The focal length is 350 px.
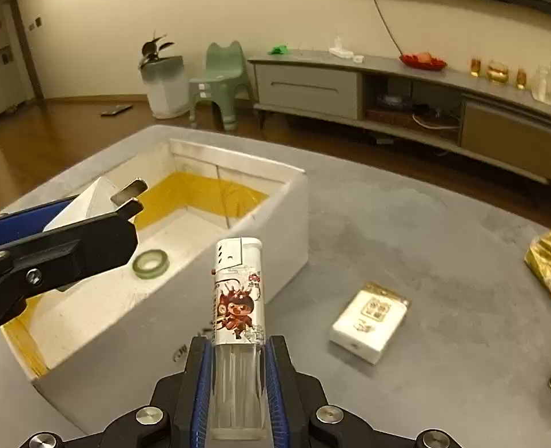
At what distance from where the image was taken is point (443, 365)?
0.949 ft

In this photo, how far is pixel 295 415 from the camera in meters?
0.077

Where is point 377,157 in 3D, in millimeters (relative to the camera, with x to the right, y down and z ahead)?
(505, -329, 1671)

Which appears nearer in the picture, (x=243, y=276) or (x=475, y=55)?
(x=243, y=276)

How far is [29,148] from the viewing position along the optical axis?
257.3cm

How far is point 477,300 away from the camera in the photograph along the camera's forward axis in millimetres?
349

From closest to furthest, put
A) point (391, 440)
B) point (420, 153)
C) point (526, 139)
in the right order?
1. point (391, 440)
2. point (526, 139)
3. point (420, 153)

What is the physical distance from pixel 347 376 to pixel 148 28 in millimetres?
3010

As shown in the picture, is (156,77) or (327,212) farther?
(156,77)

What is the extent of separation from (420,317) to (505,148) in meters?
1.236

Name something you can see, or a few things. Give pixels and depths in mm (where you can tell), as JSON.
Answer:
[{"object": "upright clear lighter", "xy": [238, 328]}, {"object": "white-and-gold pack", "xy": [370, 324], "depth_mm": 307}, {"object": "charger", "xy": [92, 209], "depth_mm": 114}]

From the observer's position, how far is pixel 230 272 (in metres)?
0.135

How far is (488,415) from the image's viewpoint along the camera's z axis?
0.783ft

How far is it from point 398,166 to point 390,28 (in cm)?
73.0

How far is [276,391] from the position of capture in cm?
8.8

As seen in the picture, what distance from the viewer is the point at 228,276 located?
5.29 inches

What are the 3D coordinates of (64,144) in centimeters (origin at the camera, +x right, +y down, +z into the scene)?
(-168.2, -68.7, 244.4)

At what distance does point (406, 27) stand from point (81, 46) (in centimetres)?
337.5
